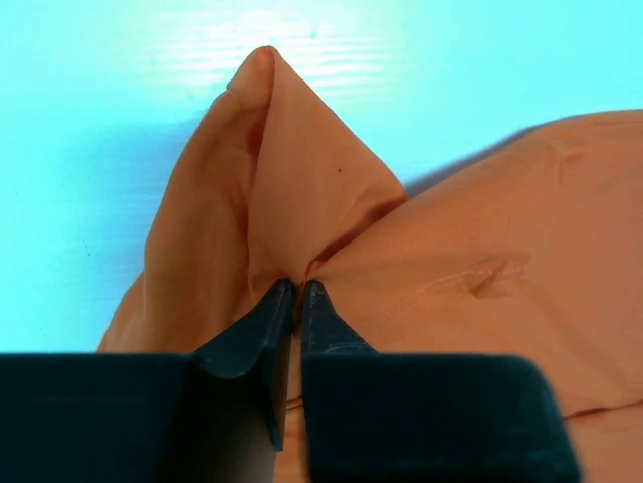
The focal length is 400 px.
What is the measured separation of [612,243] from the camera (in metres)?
0.238

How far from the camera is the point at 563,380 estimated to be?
0.258 meters

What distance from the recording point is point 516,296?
9.01 inches

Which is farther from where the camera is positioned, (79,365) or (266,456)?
(266,456)

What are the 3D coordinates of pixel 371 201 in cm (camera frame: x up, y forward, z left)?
(2.0, 18.3, -2.7)

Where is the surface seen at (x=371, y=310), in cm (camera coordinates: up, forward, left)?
(-3.4, 20.4, -3.0)

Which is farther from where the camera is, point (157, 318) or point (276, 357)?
point (157, 318)

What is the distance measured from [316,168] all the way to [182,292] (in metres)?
0.079

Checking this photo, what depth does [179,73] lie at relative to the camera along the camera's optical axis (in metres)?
0.164

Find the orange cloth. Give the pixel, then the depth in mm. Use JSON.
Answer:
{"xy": [301, 201], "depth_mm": 170}

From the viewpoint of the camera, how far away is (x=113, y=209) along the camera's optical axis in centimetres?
17.7

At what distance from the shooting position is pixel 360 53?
6.85 inches

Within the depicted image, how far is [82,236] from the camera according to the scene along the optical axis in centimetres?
17.9

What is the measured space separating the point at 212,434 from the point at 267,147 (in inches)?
5.20

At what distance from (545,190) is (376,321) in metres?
0.111

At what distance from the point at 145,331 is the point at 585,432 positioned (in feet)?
0.959

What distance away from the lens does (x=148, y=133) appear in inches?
6.69

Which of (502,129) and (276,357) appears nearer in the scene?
(276,357)
